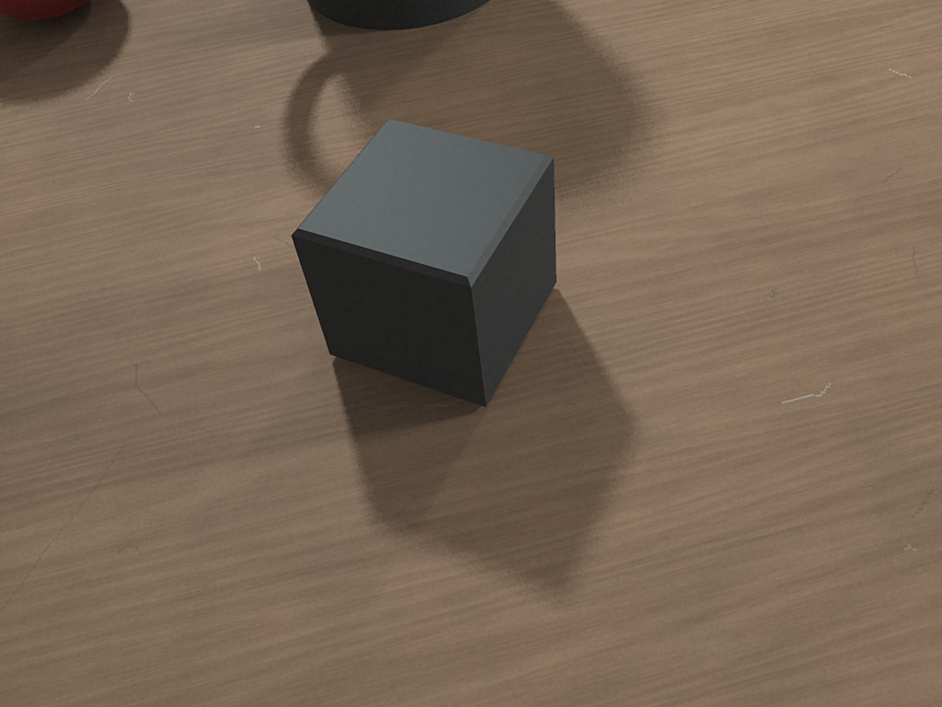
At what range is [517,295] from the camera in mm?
232

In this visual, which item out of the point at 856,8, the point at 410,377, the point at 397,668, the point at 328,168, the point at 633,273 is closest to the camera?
the point at 397,668

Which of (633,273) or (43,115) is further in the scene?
(43,115)

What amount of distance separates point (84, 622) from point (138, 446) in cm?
4.8

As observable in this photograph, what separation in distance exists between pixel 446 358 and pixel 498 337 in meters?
0.014

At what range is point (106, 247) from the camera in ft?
0.954

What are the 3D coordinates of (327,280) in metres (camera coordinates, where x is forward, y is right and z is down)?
(0.225, -0.036, -0.018)

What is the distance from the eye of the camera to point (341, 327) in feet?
0.781

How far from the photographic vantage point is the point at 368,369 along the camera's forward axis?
0.817 ft

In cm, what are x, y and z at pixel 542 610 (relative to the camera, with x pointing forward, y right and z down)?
(20.1, 1.6, 5.7)

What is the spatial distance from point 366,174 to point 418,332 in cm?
4.2

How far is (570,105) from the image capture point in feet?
1.039

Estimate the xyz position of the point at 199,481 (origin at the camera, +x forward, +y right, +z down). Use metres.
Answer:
(0.230, -0.069, 0.033)

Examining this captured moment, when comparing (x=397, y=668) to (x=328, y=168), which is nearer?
(x=397, y=668)

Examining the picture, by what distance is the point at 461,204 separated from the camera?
217mm

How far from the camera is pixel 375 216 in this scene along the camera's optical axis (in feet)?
0.710

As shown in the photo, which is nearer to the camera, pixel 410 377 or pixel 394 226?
pixel 394 226

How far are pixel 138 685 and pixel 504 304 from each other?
120 millimetres

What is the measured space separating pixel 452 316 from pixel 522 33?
0.587 feet

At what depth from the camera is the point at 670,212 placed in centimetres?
27.8

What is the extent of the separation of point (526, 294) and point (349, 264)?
5.0 cm

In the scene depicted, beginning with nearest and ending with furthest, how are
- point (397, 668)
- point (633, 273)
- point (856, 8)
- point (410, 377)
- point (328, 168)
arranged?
point (397, 668) → point (410, 377) → point (633, 273) → point (328, 168) → point (856, 8)

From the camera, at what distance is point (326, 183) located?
0.989 ft
